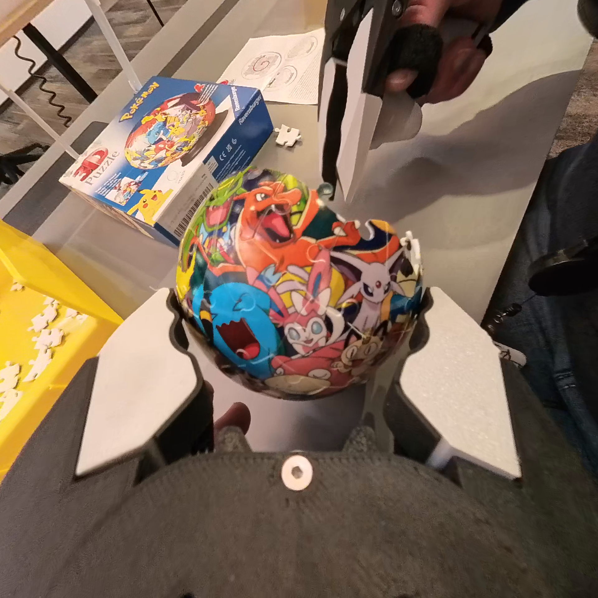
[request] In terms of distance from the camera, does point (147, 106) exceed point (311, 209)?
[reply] yes
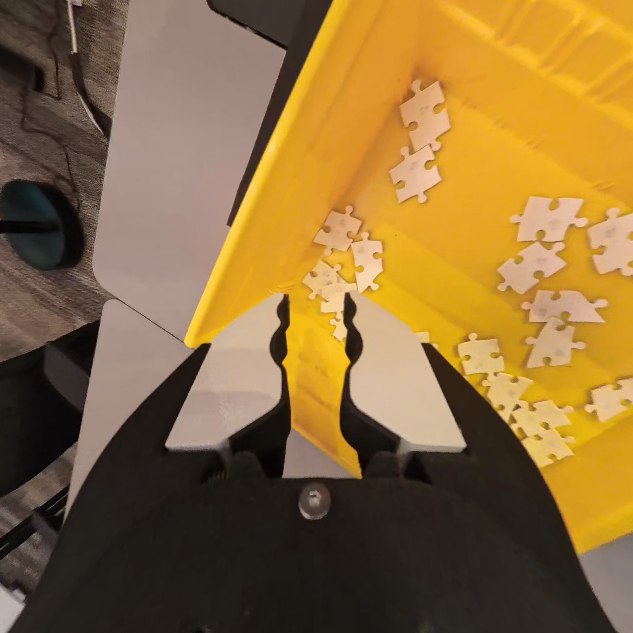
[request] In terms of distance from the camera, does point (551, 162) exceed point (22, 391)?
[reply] no
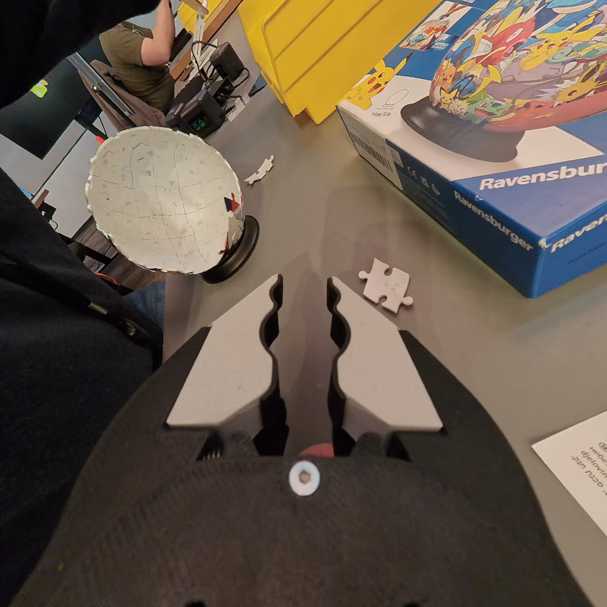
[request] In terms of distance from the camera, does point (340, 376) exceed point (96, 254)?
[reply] no
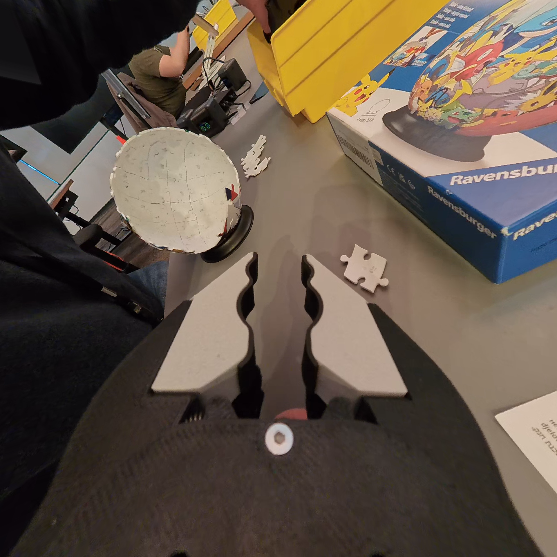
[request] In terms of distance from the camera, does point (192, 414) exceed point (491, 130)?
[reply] no
